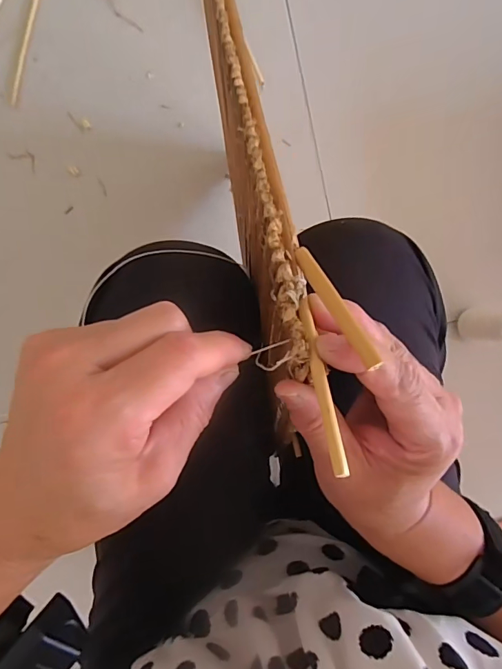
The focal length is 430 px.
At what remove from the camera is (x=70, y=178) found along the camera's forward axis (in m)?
0.656

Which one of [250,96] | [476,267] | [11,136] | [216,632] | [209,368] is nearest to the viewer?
[209,368]

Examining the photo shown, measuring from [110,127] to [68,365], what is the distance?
2.008ft

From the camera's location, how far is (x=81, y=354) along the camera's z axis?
6.20 inches

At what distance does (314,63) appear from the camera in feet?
2.473

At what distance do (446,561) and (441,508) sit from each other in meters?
0.029

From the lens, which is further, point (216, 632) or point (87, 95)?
point (87, 95)

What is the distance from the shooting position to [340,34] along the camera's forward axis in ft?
2.446

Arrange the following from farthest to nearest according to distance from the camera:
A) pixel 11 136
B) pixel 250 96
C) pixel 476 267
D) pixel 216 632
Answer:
1. pixel 476 267
2. pixel 11 136
3. pixel 216 632
4. pixel 250 96

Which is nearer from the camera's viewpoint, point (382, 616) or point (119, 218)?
point (382, 616)

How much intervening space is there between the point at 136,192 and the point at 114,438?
1.917ft

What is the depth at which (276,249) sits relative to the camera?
185mm

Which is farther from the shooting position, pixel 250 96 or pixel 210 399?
pixel 250 96

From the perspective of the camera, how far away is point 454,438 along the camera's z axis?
0.642 ft

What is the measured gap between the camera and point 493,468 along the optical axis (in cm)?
103.8

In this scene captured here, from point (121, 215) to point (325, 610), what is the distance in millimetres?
586

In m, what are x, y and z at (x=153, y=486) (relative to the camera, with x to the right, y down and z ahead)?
(-0.039, 0.060, 0.171)

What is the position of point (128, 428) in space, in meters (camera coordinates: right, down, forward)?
(-0.042, 0.033, 0.150)

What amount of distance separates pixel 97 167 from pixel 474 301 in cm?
88.1

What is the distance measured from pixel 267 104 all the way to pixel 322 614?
2.179ft

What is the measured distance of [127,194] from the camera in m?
0.660

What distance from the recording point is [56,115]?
64.7 centimetres

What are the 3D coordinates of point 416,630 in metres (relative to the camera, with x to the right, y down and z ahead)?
(0.092, 0.165, 0.242)
